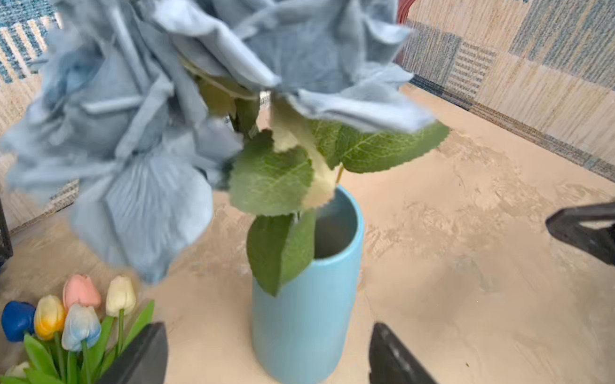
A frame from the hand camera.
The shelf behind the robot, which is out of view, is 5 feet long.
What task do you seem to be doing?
Arranging flowers in a vase
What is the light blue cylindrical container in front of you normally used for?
Holding flowers
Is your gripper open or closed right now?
Open
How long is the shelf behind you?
The shelf behind me is 5 feet long.
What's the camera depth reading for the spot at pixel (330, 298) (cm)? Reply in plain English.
I'd estimate 22.5 cm.
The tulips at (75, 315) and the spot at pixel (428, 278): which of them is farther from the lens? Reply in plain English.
The spot at pixel (428, 278) is the farther one.
